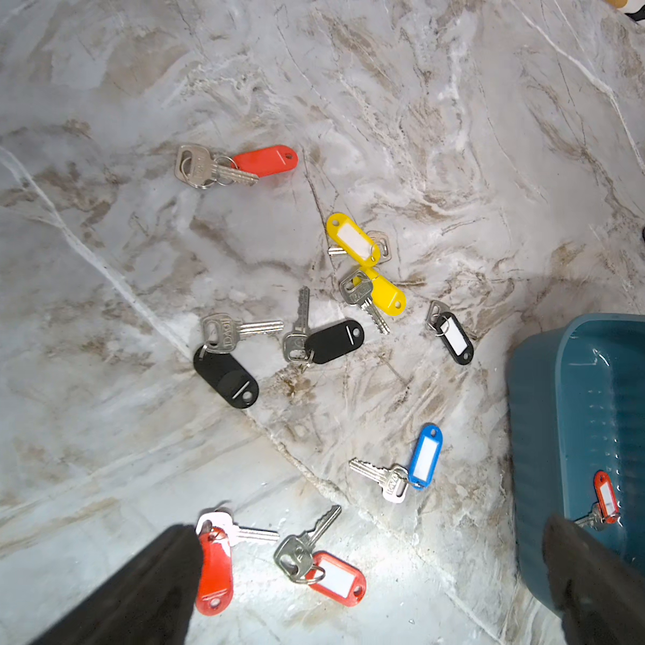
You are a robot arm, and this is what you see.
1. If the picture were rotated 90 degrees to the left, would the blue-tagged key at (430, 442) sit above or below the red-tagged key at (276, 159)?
above
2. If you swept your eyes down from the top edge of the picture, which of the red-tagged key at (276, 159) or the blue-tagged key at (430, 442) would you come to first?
the red-tagged key
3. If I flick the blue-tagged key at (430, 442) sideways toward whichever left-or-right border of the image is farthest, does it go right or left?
left
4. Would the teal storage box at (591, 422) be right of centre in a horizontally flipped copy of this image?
no
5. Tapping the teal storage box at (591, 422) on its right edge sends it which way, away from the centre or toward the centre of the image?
toward the centre
